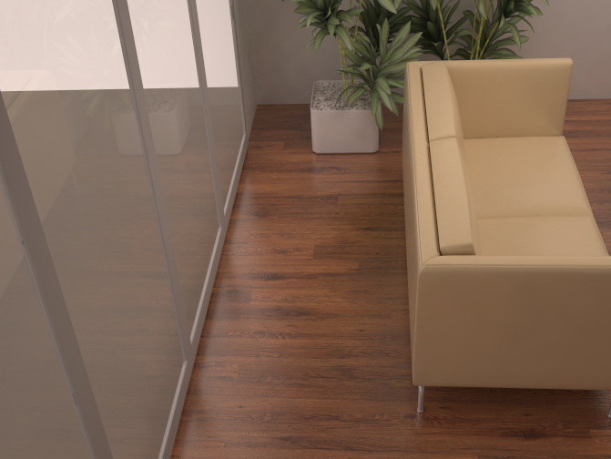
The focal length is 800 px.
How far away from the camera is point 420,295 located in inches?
119

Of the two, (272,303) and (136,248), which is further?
(272,303)

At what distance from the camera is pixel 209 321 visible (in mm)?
3946

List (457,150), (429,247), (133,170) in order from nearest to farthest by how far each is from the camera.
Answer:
(133,170) < (429,247) < (457,150)

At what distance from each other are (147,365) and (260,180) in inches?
86.5

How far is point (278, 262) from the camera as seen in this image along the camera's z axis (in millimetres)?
4299

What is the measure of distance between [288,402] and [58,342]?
1582 millimetres

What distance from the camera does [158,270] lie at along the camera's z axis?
3108mm

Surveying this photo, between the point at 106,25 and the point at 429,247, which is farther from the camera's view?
the point at 429,247

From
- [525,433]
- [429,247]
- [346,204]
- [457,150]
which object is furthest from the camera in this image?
[346,204]

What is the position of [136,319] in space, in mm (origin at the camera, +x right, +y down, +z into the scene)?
(-598, 316, 2805)

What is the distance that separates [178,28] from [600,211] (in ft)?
8.36

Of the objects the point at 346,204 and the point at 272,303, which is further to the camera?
the point at 346,204

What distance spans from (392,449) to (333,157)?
2.34m

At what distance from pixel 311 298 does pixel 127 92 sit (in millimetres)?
1678

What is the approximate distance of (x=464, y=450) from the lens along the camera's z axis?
3.25 m

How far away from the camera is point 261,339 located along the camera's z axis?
12.5 feet

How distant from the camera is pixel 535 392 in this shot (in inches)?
137

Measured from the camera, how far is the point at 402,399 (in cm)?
348

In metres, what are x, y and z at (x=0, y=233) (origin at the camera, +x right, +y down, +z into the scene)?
(-0.68, 0.01, 1.78)

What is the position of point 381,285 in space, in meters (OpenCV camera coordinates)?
(0.38, 0.29, 4.11)

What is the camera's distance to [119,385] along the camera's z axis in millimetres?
2618

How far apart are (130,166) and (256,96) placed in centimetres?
310
